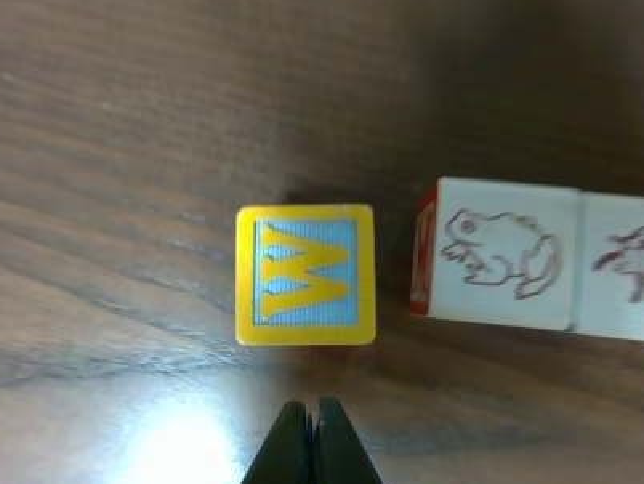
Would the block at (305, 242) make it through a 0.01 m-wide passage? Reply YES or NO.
NO
